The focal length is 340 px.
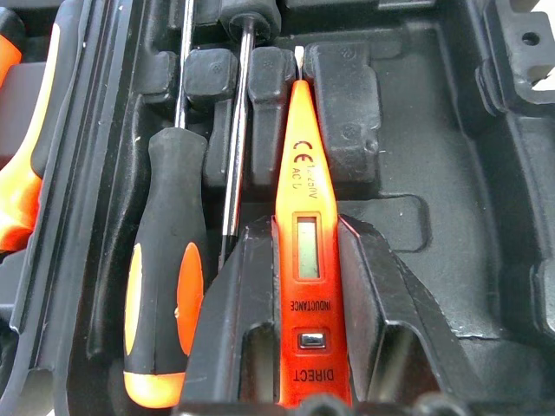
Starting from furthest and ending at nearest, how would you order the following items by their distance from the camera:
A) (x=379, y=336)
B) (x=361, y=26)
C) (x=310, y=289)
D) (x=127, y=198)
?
(x=361, y=26), (x=127, y=198), (x=310, y=289), (x=379, y=336)

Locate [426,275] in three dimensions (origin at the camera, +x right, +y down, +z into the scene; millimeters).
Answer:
(47, 21, 108)

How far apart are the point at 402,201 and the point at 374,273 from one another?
5.4 cm

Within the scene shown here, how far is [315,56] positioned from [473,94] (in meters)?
0.054

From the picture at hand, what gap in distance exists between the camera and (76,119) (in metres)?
0.113

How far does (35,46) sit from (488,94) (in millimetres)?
181

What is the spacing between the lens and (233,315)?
6.1 cm

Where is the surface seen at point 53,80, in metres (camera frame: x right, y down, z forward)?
(-0.081, -0.047, 0.122)

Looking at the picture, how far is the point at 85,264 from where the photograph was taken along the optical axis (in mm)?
98

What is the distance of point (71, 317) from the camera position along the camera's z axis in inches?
3.68

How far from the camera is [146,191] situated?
0.113 m

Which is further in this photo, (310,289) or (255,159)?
(255,159)

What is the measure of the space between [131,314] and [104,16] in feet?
0.355

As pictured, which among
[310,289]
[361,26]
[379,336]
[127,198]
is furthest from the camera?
[361,26]

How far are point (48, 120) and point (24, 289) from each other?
59 millimetres

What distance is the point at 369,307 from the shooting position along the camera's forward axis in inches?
2.52

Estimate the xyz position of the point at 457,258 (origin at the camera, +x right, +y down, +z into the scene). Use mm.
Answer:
(57, 16, 108)

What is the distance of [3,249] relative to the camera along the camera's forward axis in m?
0.108

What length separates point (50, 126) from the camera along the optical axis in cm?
11.6

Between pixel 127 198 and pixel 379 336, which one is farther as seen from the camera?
pixel 127 198

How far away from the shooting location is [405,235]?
0.112 meters

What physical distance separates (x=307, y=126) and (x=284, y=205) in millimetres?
29
